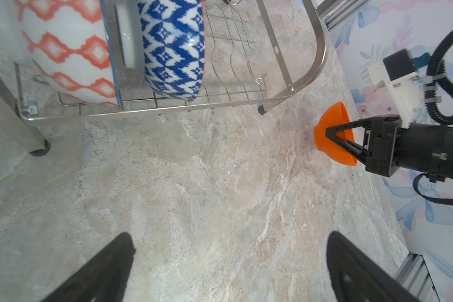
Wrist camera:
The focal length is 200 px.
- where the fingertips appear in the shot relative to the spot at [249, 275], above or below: above
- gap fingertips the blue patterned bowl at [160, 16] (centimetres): 14.3
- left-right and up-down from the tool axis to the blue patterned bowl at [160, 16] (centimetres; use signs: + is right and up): -5.1, 8.9
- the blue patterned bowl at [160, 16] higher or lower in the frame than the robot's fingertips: higher
